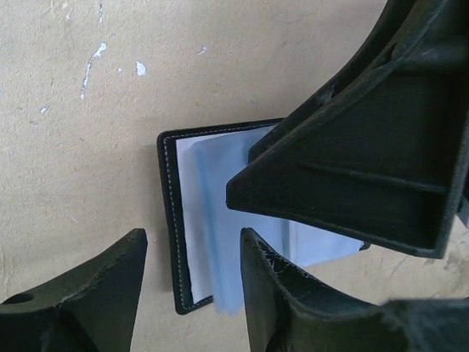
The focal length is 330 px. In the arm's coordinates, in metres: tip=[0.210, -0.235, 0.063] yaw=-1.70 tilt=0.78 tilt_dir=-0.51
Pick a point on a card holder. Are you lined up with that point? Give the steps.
Card holder: pixel (190, 219)
Spot straight below the gripper: (171, 216)
Offset right in the picture: about 0.012 m
Offset up in the picture: about -0.004 m
Picture right, in the arm's axes = (cos(yaw), sin(yaw)) = (cos(-1.70), sin(-1.70)) = (-0.129, -0.992)
Picture up, in the arm's axes = (-sin(yaw), cos(yaw)) = (0.992, -0.129)
Move = offset right * picture right + offset up * picture up = 0.012 * (-0.129, -0.992) + (-0.004) * (0.992, -0.129) = (-0.006, -0.011) m
New position = tip + move = (0.210, -0.235) + (-0.006, -0.011) = (0.204, -0.246) m
Distance to move = sqrt((-0.006)^2 + (-0.011)^2) = 0.013 m
Lined up (within 0.02 m)? 0.013 < 0.02, so yes
